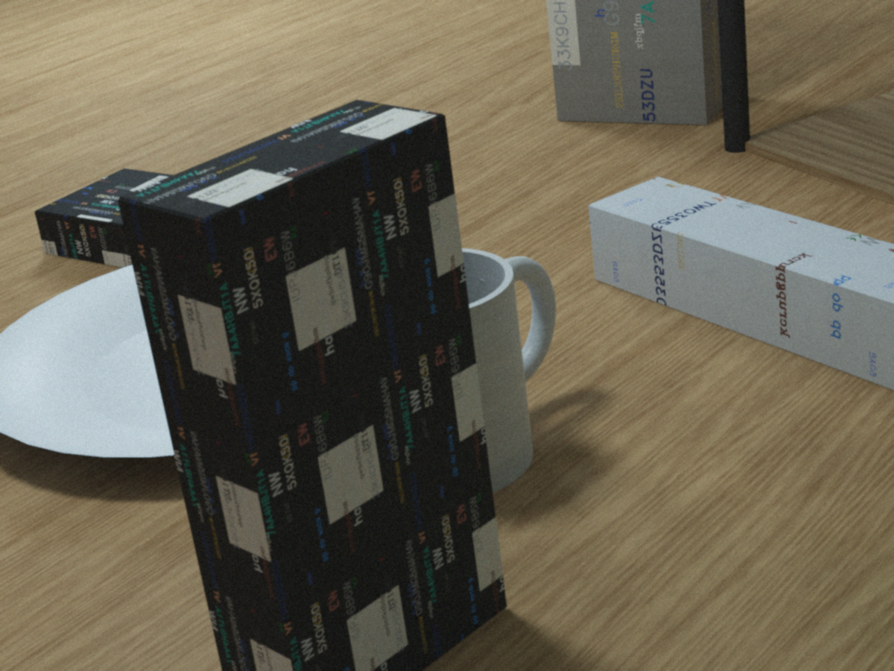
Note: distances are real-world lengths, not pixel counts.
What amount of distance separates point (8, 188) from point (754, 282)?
0.54 metres

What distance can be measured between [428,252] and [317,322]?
0.05m

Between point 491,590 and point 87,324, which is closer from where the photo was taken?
point 491,590

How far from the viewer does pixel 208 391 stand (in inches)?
17.50

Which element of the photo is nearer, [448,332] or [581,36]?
[448,332]

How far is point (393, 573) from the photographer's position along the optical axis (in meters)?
0.50

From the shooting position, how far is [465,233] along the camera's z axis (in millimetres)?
863

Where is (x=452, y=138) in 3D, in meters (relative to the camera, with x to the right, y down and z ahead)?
(0.004, -0.125, 1.014)

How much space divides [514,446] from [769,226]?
0.18 metres

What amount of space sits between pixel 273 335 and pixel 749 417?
268mm

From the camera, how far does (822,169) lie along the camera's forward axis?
2.854 feet

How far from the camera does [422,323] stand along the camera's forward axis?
0.48 meters

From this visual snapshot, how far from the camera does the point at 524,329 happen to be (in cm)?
74.4

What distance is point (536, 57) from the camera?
1.16 meters

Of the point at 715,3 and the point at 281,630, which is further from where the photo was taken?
the point at 715,3

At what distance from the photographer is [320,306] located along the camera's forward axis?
1.477 ft

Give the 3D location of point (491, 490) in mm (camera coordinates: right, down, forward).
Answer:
(15, 51, 525)

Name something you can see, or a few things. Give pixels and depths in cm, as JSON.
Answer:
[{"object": "box", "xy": [324, 391], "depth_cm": 45.8}]
